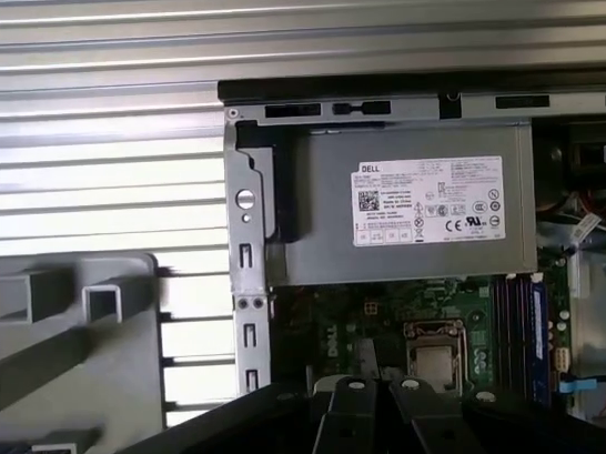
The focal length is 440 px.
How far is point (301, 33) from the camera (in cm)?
37.4
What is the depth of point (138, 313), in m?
0.373
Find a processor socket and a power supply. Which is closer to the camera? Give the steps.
Processor socket: pixel (433, 354), depth ~ 36.6 cm
Power supply: pixel (427, 228), depth ~ 22.4 cm
Depths: 22.4 < 36.6
Closer: power supply
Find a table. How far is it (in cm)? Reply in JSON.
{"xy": [317, 16], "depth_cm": 37.4}
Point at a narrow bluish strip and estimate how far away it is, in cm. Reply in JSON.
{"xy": [535, 332], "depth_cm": 35.3}
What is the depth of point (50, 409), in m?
0.372
